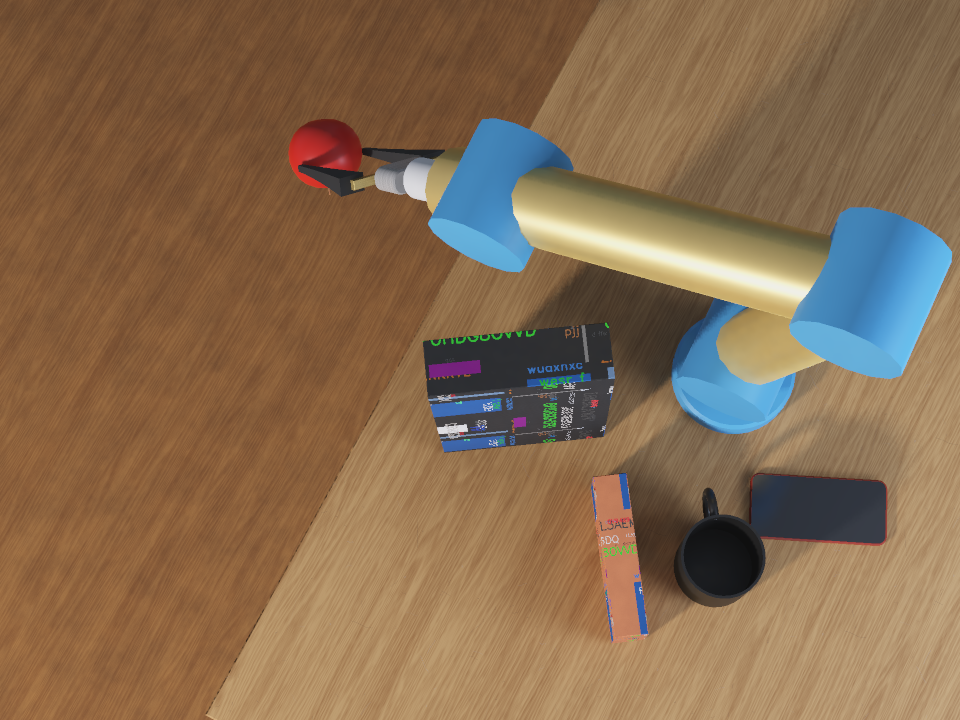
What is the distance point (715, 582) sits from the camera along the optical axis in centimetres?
189.2

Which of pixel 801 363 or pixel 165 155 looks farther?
pixel 165 155

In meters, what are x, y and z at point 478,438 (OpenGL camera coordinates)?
(-0.002, -0.088, -1.877)

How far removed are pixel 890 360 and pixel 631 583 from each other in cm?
48.0

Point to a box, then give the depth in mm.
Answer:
(520, 386), 1647 mm

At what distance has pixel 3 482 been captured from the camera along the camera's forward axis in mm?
2854

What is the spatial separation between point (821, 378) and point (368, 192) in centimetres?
121.1

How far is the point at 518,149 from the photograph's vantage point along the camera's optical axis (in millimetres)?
1632

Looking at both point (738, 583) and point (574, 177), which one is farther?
point (738, 583)

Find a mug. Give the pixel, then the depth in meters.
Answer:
(719, 557), 1.898 meters

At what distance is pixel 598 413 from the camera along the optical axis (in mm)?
1805

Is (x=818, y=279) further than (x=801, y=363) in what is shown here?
No

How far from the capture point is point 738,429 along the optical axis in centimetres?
190.6

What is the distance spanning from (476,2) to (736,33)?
106.1 centimetres

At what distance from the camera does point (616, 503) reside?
183.6cm

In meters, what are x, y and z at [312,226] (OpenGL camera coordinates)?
(-0.294, 0.234, -2.943)

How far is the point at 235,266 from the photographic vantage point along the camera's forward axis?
293.1 cm

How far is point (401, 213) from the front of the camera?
294.3 cm

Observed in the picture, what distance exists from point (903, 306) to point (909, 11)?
2.426 ft
